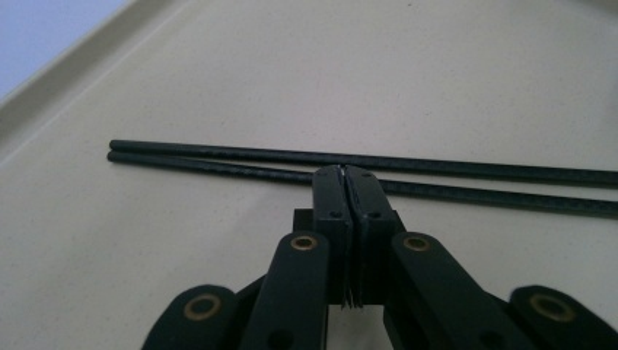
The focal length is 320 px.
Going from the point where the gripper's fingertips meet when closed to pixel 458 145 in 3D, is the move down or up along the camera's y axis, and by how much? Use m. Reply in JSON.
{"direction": "up", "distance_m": 0.019}

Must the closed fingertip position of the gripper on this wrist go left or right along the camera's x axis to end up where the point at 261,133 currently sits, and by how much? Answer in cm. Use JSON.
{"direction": "left", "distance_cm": 2.8}

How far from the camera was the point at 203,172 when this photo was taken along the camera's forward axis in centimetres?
11.8

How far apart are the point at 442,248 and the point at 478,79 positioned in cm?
10.2

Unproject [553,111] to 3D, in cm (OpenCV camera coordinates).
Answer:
(10.1, -2.6, 13.0)

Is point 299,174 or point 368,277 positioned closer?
point 368,277

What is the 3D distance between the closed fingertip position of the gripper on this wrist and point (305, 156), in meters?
0.018

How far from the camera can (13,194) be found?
11.3cm

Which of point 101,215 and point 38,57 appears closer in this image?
point 101,215

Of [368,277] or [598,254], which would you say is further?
[598,254]

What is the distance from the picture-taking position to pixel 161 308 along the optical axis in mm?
89

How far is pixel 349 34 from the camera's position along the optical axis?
14.5cm

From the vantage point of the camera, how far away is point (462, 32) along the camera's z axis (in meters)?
0.146

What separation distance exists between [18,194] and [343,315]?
0.122 metres

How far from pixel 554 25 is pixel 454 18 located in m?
0.047

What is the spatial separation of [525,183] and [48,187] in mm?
176

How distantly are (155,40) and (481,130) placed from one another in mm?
146

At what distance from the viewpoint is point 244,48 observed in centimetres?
14.1

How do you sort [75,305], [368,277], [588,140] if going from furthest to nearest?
[588,140]
[75,305]
[368,277]

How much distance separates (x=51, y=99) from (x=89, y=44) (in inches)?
1.07

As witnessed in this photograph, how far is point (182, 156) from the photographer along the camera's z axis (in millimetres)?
120

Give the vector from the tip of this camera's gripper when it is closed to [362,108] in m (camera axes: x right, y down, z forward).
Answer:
(0.012, -0.035, 0.016)

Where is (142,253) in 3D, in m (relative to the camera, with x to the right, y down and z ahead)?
(-0.055, 0.026, 0.104)

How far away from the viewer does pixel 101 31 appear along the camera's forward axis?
13.1cm

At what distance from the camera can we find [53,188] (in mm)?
114

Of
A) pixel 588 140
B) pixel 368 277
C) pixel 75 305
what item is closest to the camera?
pixel 368 277

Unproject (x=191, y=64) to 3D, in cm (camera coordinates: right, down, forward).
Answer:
(-5.1, -4.8, 13.7)
